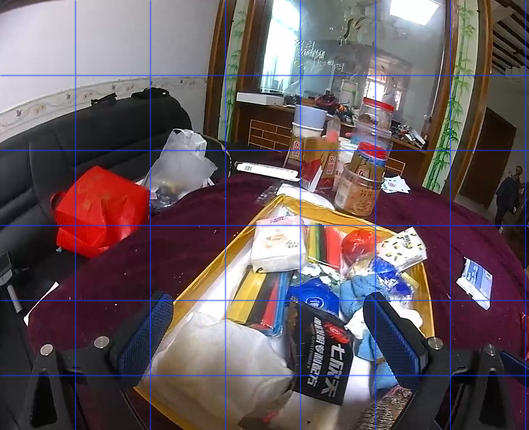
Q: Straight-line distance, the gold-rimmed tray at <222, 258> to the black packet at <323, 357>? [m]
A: About 0.133m
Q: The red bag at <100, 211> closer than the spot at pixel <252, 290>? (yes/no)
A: No
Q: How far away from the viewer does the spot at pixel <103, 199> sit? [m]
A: About 0.582m
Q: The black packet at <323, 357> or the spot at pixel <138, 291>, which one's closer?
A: The black packet at <323, 357>
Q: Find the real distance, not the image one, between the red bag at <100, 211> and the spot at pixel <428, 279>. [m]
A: About 0.792m
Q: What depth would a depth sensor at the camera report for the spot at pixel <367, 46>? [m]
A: About 1.001m
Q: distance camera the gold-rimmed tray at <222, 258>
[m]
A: About 0.224m
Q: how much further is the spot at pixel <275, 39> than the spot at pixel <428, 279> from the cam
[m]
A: About 0.965m
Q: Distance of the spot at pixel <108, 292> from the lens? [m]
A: About 0.192m
